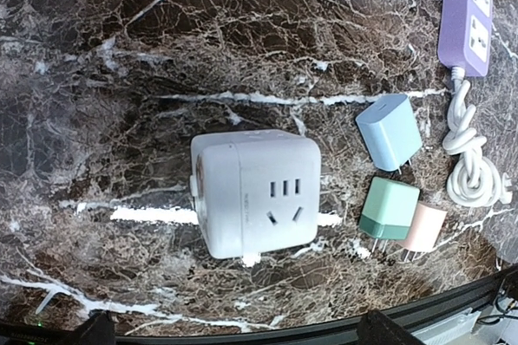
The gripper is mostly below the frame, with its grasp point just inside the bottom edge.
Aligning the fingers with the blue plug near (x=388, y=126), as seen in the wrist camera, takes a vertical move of 1.7 in up.
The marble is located 6.1 in from the end effector's fingertips.
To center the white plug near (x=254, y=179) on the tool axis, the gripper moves 0.3 in to the right and 1.2 in up.
